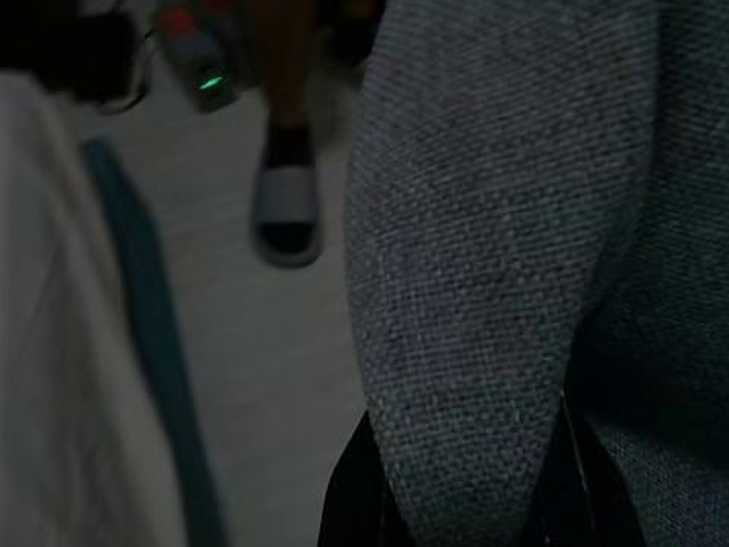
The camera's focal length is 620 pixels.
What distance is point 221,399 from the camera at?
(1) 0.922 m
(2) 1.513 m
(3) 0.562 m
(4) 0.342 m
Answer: 1
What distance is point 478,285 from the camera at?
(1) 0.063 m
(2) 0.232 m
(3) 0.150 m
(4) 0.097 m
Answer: 1
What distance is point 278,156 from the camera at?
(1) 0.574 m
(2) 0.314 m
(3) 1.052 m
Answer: 3
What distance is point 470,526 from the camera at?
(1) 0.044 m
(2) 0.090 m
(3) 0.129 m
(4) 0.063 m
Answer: 4
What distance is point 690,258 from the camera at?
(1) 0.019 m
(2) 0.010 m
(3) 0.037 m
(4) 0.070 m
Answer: 4
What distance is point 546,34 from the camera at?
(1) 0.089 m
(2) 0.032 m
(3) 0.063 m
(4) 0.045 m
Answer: 3
